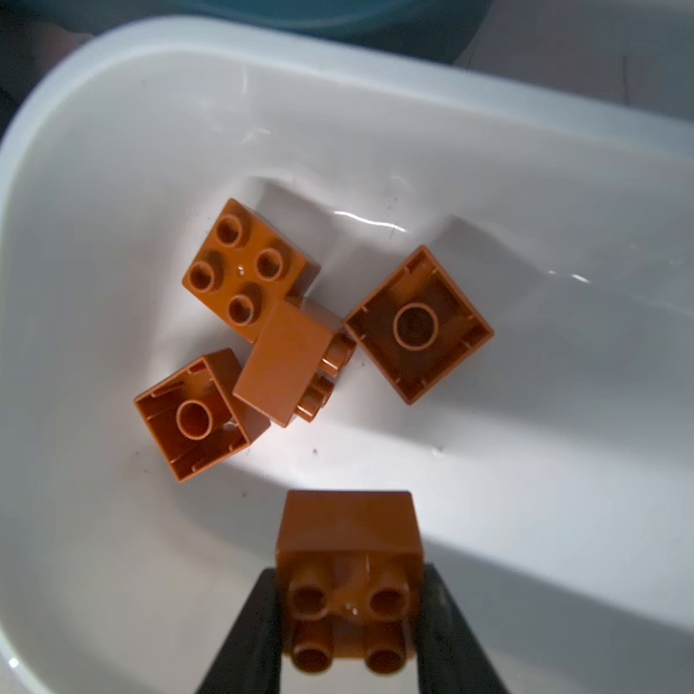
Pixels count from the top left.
Toward which side of the frame must the white tub at (643, 471) be moved to get to the brown lego at (416, 326)? Choose left or right.
A: left
B: right
=> A
Would the fingertips undershoot the white tub at (643, 471) if the gripper advanced 8 cm?
A: No
B: Yes
=> A
To steer the gripper away from the brown lego at (416, 326), which vertical direction in the image is correct?
A: down
B: up
=> A
